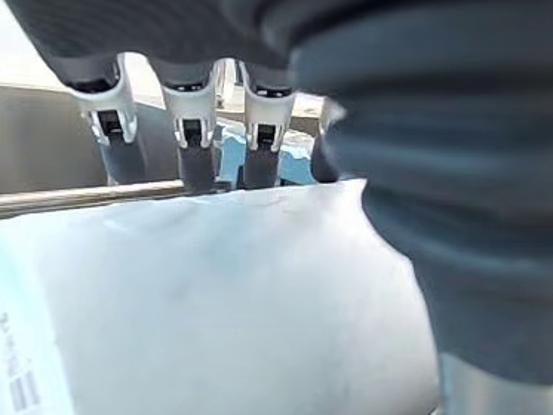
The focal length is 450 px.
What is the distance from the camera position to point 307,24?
0.204 ft

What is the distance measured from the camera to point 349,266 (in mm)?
94

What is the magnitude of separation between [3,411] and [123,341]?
5.1 cm

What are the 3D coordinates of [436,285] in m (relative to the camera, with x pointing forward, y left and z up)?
(0.066, -0.023, -0.011)

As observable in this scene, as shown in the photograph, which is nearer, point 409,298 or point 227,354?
point 227,354

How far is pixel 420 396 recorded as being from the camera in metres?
0.106

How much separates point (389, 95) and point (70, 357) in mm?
58

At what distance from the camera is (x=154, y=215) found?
8.8 centimetres

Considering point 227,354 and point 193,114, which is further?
point 193,114

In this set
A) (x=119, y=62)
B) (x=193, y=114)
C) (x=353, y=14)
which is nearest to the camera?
(x=353, y=14)

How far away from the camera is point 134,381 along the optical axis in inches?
2.66

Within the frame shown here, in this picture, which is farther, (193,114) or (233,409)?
(193,114)

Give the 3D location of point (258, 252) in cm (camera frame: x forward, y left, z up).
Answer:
(8.8, 0.4, -0.9)

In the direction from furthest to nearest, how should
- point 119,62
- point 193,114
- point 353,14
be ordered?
point 193,114 → point 119,62 → point 353,14

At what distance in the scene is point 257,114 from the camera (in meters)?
0.152

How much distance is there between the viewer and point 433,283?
0.216 feet

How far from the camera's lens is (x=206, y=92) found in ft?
0.477

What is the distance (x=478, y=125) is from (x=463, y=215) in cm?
1.3

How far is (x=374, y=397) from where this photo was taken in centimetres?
9.4

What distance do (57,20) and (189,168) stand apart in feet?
0.314

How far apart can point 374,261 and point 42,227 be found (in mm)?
65

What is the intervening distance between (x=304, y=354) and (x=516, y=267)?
0.132 ft

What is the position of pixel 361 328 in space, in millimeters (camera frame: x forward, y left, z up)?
(90, -17, -24)
